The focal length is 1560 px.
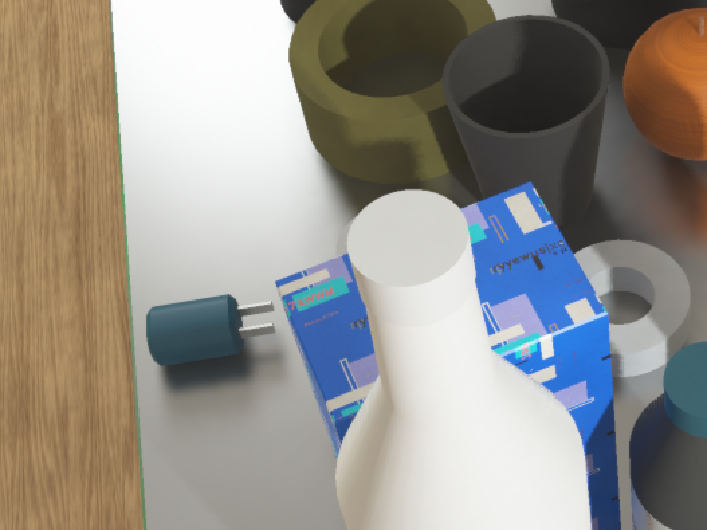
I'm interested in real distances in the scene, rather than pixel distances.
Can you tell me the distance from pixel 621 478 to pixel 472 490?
250mm

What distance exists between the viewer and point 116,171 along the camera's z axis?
176.6 centimetres

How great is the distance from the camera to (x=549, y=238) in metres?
0.541

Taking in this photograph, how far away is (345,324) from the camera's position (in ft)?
1.751

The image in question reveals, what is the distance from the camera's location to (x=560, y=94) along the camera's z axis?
0.747 metres

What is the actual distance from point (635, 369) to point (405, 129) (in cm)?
16.2

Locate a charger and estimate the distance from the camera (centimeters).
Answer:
(201, 329), 72.3 centimeters

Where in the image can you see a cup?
(529, 97)

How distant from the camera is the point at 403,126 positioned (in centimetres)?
75.1

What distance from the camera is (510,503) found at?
0.439 meters

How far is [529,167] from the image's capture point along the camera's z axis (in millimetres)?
699

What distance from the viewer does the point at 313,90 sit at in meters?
0.767

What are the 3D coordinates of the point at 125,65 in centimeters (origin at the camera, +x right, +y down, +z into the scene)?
(-12.7, -11.1, 86.9)

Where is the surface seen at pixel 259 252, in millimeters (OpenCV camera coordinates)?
(-47, -6, 774)
